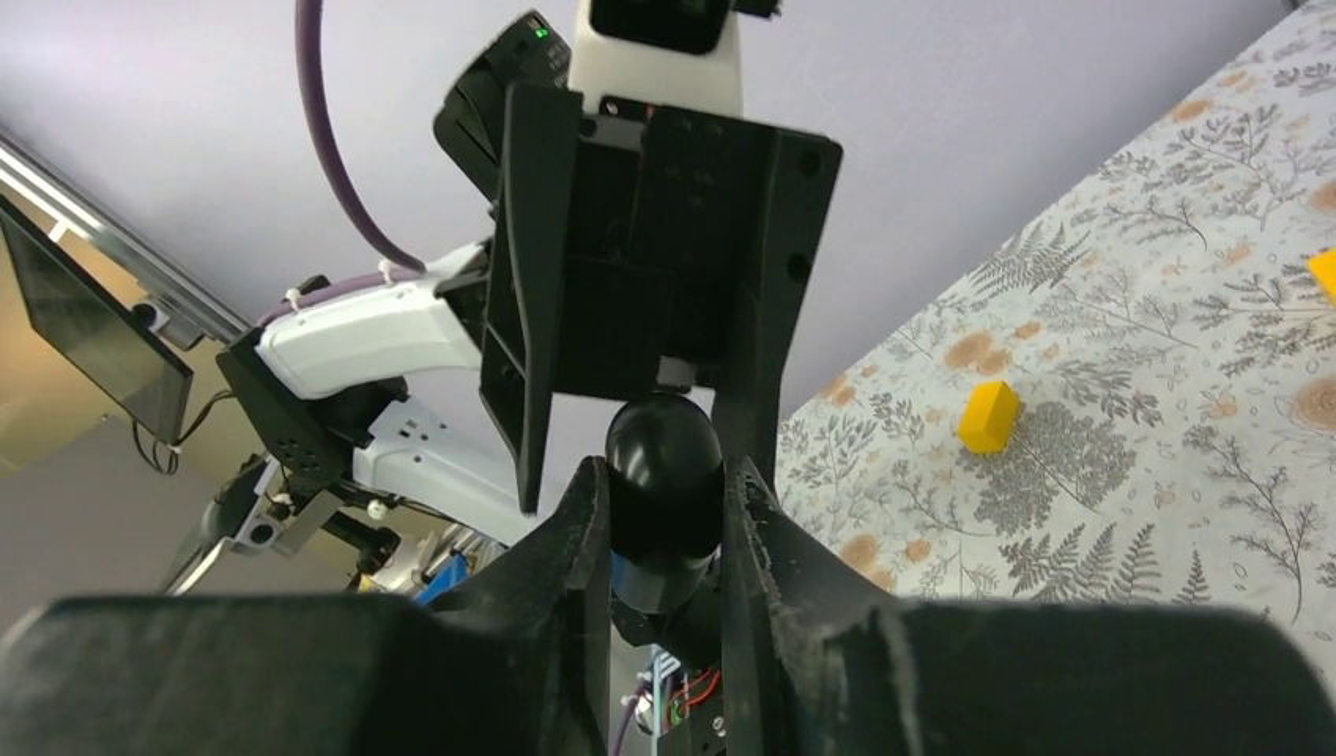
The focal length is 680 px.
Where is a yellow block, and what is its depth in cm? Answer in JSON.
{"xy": [994, 402], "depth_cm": 50.5}
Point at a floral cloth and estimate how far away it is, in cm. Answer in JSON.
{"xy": [1147, 314], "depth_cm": 48.7}
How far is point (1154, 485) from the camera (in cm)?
39.4
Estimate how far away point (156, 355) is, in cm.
62.3
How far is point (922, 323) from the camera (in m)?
0.70
